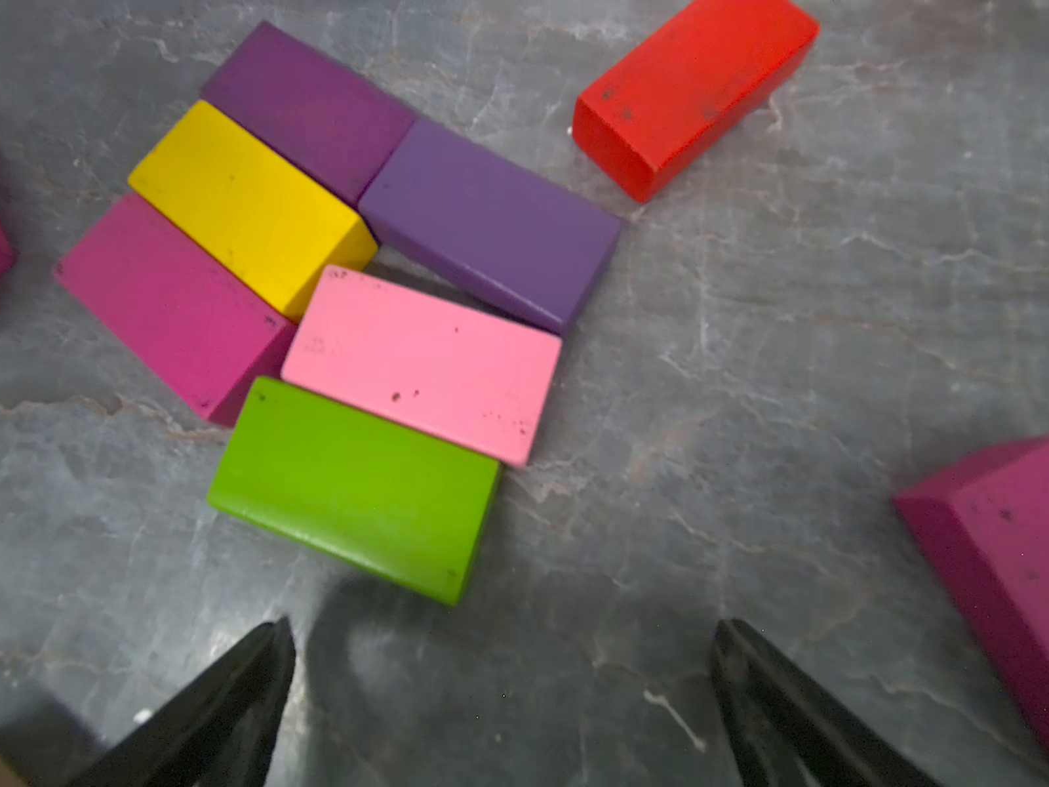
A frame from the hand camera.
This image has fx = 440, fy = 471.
What is the Euclidean distance between the purple brick at column 307, row 103 and the red brick at column 689, row 89? A rough figure will do. Answer in a sentence. -> The purple brick at column 307, row 103 and the red brick at column 689, row 89 sit about 4 inches from each other.
Quick one: is the purple brick at column 307, row 103 under 3 inches wide? Write 1 for yes and 0 for no. -> 1
How far is the violet brick at column 485, row 218 from me, looking through this camera? A rough figure will do. Answer in a sentence. -> The camera depth at the violet brick at column 485, row 218 is 4 inches.
